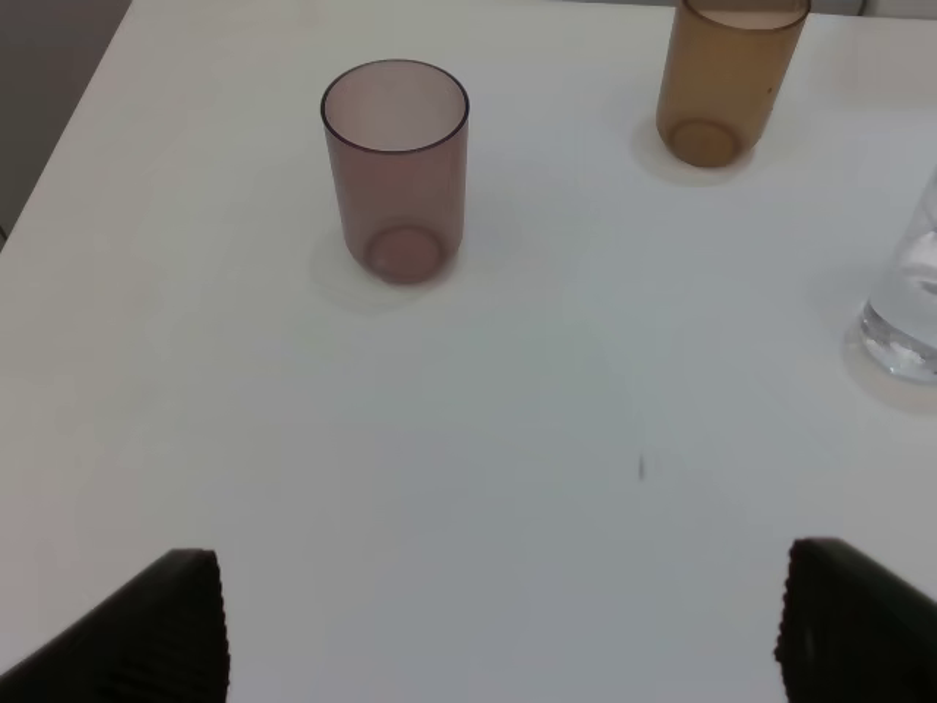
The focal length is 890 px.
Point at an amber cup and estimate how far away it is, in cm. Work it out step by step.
Pixel: (734, 47)
Opposite edges: (666, 67), (779, 88)
Size in pixels = sqrt((779 - 666)**2 + (88 - 67)**2) = 115 px
Physical size ~ 5.9 cm
Distance from the camera = focal length * physical size / size in pixels = 890 * 5.9 / 115 = 45.7 cm
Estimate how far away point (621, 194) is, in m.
0.493
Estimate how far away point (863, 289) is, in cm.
44.9
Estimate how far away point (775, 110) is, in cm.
54.2
